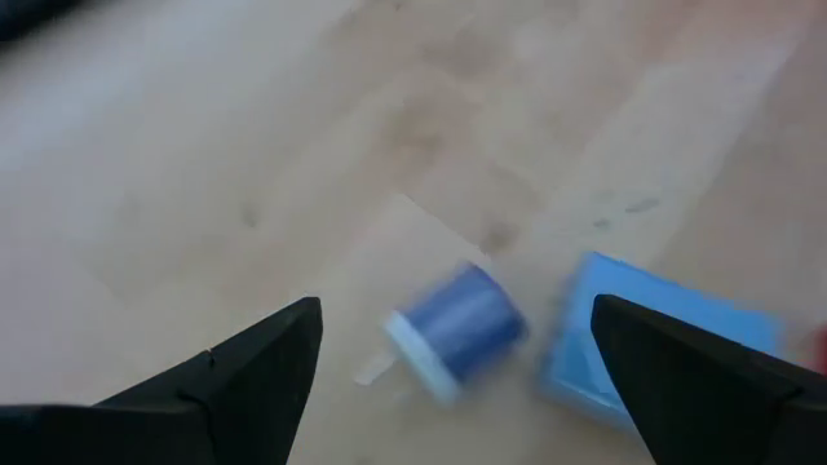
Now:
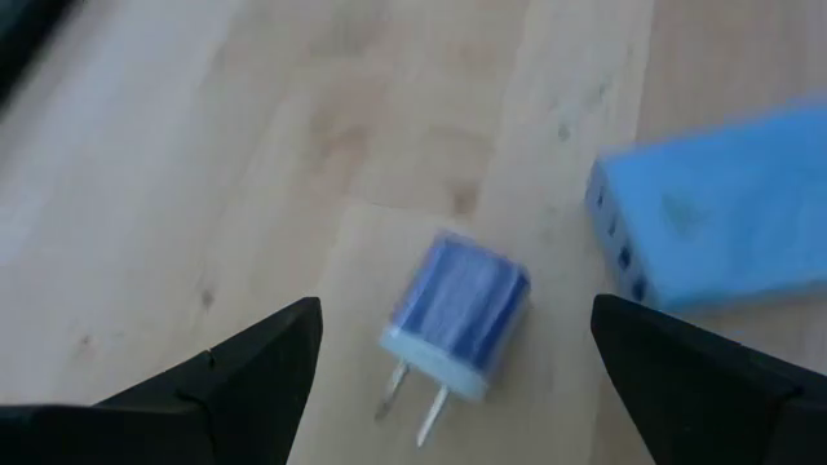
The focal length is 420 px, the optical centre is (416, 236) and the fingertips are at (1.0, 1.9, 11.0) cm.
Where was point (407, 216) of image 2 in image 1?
[444, 232]
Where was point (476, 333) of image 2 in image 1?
[463, 356]
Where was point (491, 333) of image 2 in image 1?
[475, 362]
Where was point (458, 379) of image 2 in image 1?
[439, 380]
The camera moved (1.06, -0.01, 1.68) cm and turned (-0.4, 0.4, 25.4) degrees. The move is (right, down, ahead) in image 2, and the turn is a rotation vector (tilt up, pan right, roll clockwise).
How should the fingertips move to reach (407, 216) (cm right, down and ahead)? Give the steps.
Match in image 1: (444, 232)
Lens distortion: small
Without the rotation = (444, 232) rotated by (0.4, -0.4, -25.4) degrees = (436, 218)
Disparity in x = 436 - 407 = 29 px
Pixels from centre = 436 - 416 = 20 px
Depth = (focal length * move right - pixels from centre * move ahead) / disparity = (420 * 1.06 - 20 * 1.68) / 29 = (445.2 - 33.6) / 29 = 411.6 / 29 = 14.2 cm
Right of the camera = (x - centre x) * depth / focal length = (407 - 416) * 14.2 / 420 = -0.3 cm
Down from the camera = (y - centre y) * depth / focal length = (216 - 236) * 14.2 / 420 = -0.7 cm
Offset = (right, down, depth) - fingertips = (-0.3, -0.7, 14.2) - (1.0, 1.9, 11.0) = (-1.3, -2.6, 3.2) cm
Between the fingers? no
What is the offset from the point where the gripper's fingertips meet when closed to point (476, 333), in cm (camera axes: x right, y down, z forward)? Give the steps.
Match in image 1: (463, 356)
Lens distortion: small
Without the rotation = (463, 356) rotated by (0.4, -0.4, -25.4) degrees = (506, 322)
Disparity in x = 506 - 476 = 30 px
Pixels from centre = 506 - 416 = 90 px
Depth = (focal length * move right - pixels from centre * move ahead) / disparity = (420 * 1.06 - 90 * 1.68) / 30 = (445.2 - 151.2) / 30 = 294 / 30 = 9.8 cm
Right of the camera = (x - centre x) * depth / focal length = (476 - 416) * 9.8 / 420 = 1.4 cm
Down from the camera = (y - centre y) * depth / focal length = (333 - 236) * 9.8 / 420 = 2.3 cm
Offset = (right, down, depth) - fingertips = (1.4, 2.3, 9.8) - (1.0, 1.9, 11.0) = (0.4, 0.4, -1.2) cm
Between the fingers? yes
